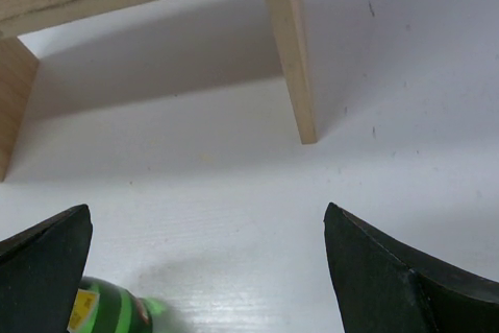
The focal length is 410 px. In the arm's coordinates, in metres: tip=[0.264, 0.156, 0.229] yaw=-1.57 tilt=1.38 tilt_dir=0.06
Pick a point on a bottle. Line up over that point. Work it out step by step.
Bottle: at (110, 325)
Going straight down, the gripper lands at: (303, 313)
Error right in the image ≈ -0.130 m
Error up in the image ≈ -0.014 m
Image right, in the arm's axes = (cos(yaw), sin(yaw)) = (cos(-1.57), sin(-1.57)) = (0.001, -1.000)
Image up, in the arm's axes = (-sin(yaw), cos(yaw)) = (1.000, 0.001)
Move = error right * image right + error up * image up = -0.130 * (0.001, -1.000) + (-0.014) * (1.000, 0.001) = (-0.014, 0.130) m
New position = tip + move = (0.264, 0.156) + (-0.014, 0.130) = (0.250, 0.286) m
Distance to move = sqrt((-0.014)^2 + 0.130^2) = 0.131 m
Lined up before the move (within 0.02 m)? 0.131 >= 0.02, so no
